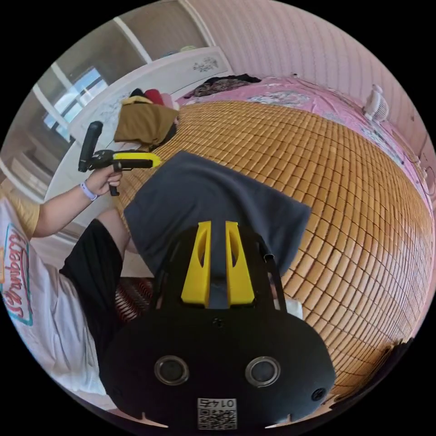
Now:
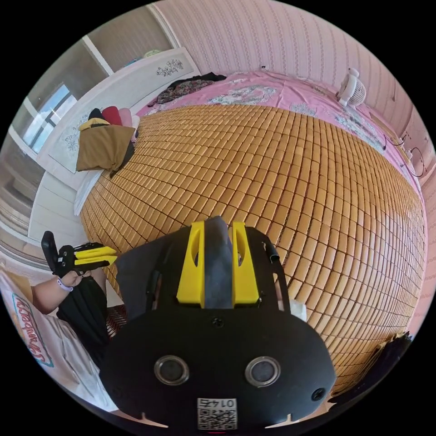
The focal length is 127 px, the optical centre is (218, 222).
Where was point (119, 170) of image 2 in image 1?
[160, 145]
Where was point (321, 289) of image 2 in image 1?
[354, 263]
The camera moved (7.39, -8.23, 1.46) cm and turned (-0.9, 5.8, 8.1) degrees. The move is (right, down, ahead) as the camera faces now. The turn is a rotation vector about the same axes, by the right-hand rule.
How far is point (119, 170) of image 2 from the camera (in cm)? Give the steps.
In image 1: (160, 145)
Lens distortion: too large to triangulate
Depth by eye ≈ 45.4 cm
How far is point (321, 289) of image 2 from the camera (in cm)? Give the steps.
In image 1: (354, 263)
Lens distortion: too large to triangulate
Depth by eye ≈ 16.8 cm
